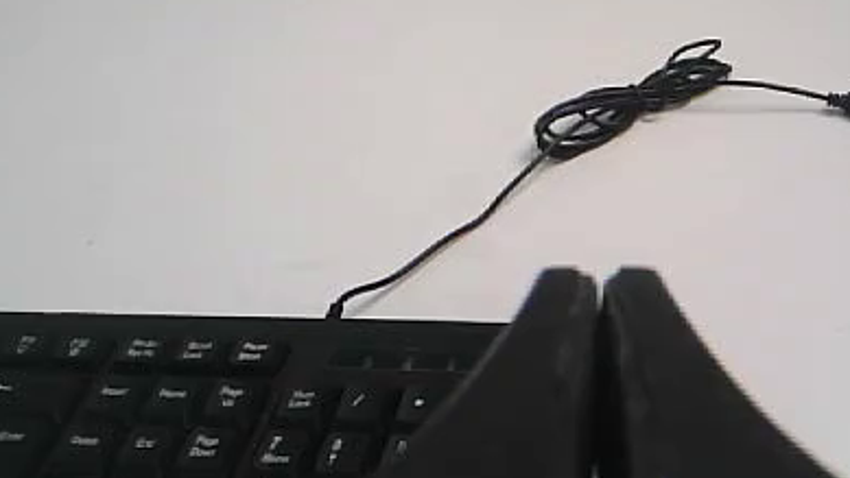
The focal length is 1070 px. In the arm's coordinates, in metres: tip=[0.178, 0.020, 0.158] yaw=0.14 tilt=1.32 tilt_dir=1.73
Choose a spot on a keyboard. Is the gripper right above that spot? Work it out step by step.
Keyboard: at (130, 459)
Spot straight below the gripper: below the picture
Offset right in the picture ≈ -0.150 m
Offset up in the picture ≈ 0.128 m
Picture right, in the arm's axes = (cos(yaw), sin(yaw)) = (cos(0.14), sin(0.14)) = (0.990, 0.140)
Picture up, in the arm's axes = (-sin(yaw), cos(yaw)) = (-0.140, 0.990)
Move = offset right * picture right + offset up * picture up = -0.150 * (0.990, 0.140) + 0.128 * (-0.140, 0.990) = (-0.166, 0.106) m
New position = tip + move = (0.178, 0.020) + (-0.166, 0.106) = (0.012, 0.126) m
Distance to move = sqrt((-0.166)^2 + 0.106^2) = 0.197 m
Lined up (within 0.02 m)? 0.197 >= 0.02, so no
